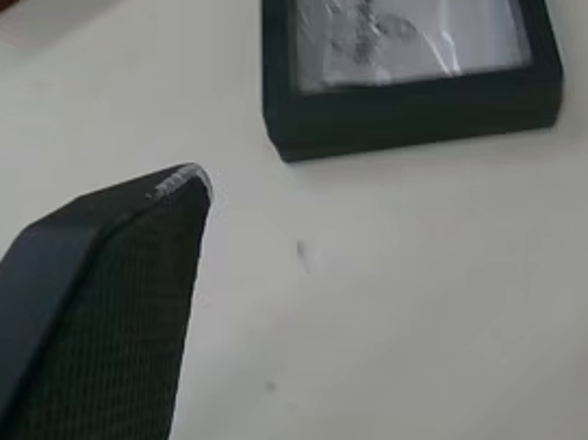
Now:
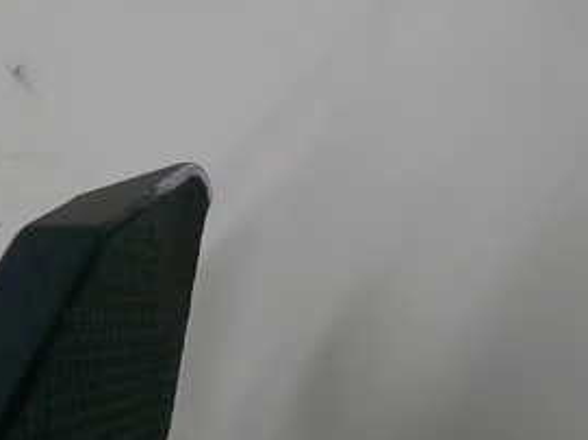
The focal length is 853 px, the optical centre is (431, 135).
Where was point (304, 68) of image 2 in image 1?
[526, 309]
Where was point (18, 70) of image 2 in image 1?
[300, 245]
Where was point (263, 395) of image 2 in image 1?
out of view
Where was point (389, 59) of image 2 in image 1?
out of view
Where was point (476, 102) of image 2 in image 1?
out of view
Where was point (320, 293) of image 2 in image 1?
out of view
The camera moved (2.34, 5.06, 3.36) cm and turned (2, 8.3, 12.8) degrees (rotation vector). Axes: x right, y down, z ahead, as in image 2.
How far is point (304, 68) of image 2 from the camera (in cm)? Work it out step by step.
Same point in image 1: (526, 309)
Lens distortion: small
With the camera's turn undone = (526, 309) rotated by (-2, -8.3, -12.8) degrees = (443, 327)
Disparity in y = 327 - 68 = 259 px
Pixels from centre = 327 - 135 = 192 px
Depth = (focal length · move down - pixels from centre · move ahead) / disparity = (853 · 5.06 - 192 · 3.36) / 259 = (4316.18 - 645.12) / 259 = 3671.06 / 259 = 14.2 cm
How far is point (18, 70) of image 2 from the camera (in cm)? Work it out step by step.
Same point in image 1: (300, 245)
Lens distortion: small
With the camera's turn undone = (300, 245) rotated by (-2, -8.3, -12.8) degrees = (202, 321)
Disparity in y = 321 - 70 = 251 px
Pixels from centre = 321 - 135 = 186 px
Depth = (focal length · move down - pixels from centre · move ahead) / disparity = (853 · 5.06 - 186 · 3.36) / 251 = (4316.18 - 624.96) / 251 = 3691.22 / 251 = 14.7 cm
